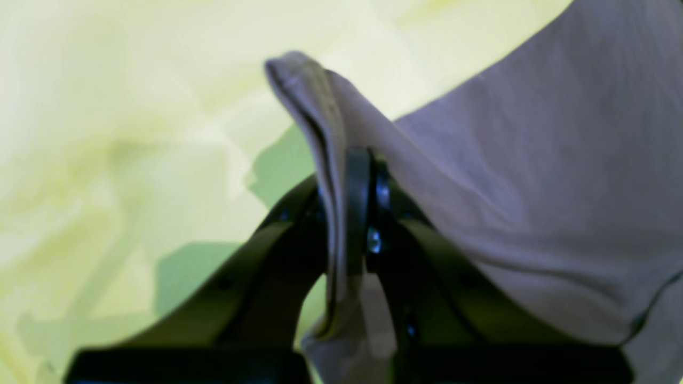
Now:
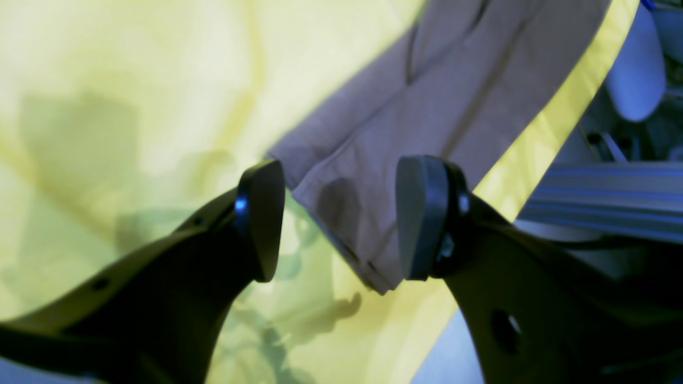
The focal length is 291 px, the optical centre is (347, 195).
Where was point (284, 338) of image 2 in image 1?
out of view
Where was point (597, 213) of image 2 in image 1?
out of view
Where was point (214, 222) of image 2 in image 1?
on the gripper
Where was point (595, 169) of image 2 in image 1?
out of view
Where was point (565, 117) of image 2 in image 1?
out of view
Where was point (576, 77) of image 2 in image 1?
out of view
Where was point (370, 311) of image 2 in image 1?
out of view
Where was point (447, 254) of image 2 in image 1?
on the gripper
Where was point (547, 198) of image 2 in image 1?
out of view
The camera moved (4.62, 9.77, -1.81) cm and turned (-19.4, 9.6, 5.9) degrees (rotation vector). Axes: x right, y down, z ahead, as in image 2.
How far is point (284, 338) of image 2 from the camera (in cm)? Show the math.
Same point in image 1: out of view, so can't triangulate
Estimated depth: about 19.5 cm
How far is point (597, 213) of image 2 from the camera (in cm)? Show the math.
Same point in image 1: out of view, so can't triangulate
Estimated depth: about 32.3 cm
